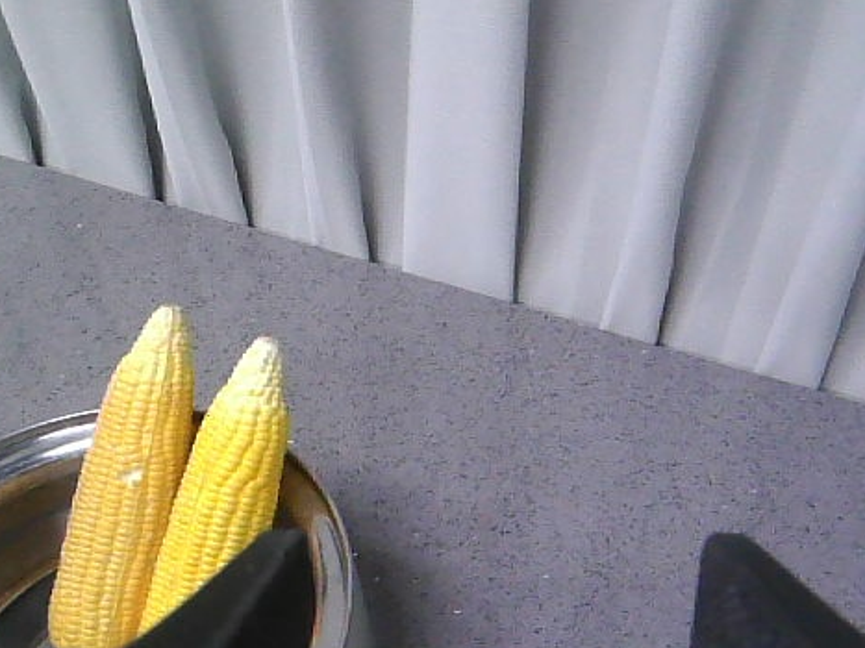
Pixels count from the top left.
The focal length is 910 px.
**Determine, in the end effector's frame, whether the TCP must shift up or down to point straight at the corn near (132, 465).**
down

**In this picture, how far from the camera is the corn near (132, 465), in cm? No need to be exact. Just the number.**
44

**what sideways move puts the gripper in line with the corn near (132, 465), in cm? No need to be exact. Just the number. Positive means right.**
-18

